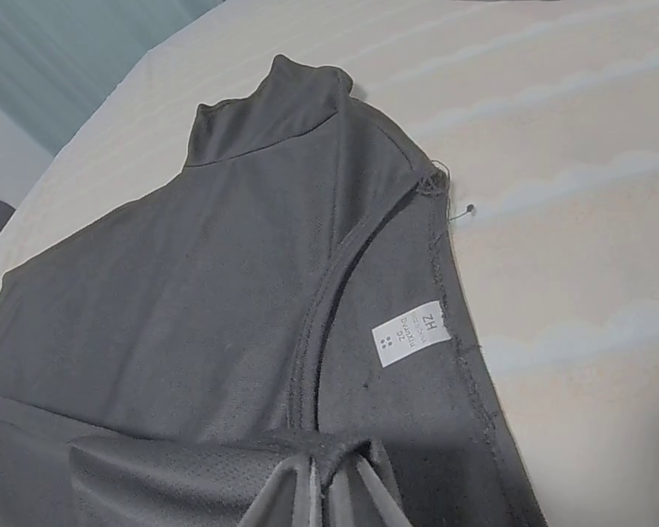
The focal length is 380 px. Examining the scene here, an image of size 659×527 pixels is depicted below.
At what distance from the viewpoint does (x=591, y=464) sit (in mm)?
104

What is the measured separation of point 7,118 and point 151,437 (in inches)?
106.71

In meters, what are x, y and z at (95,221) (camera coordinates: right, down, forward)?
(-0.277, -0.049, 0.409)

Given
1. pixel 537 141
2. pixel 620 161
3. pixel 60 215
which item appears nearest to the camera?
pixel 620 161

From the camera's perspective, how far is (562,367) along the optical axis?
0.416ft

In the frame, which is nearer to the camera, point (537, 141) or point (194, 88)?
point (537, 141)

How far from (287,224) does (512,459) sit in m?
0.173

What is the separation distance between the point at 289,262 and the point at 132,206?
0.823ft

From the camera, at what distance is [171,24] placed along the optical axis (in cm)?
140.6

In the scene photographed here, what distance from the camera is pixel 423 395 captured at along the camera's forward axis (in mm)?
143

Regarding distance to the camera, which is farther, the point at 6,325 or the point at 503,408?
the point at 6,325

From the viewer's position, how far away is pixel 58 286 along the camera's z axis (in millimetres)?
363

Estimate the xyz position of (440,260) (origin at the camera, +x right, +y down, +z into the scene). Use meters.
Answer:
(0.051, -0.001, 0.172)

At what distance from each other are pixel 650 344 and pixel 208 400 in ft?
0.651

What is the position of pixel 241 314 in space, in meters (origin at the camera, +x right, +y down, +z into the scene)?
(-0.050, 0.029, 0.213)

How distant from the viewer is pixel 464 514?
11.0 cm

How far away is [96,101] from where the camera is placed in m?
1.767

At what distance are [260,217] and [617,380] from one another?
0.215 metres

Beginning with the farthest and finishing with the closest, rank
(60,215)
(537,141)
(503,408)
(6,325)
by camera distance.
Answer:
1. (60,215)
2. (6,325)
3. (537,141)
4. (503,408)

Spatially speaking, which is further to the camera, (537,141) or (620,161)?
(537,141)

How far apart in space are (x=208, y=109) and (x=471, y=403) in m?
0.384

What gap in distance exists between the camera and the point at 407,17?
34.8 cm

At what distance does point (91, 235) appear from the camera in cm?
39.2
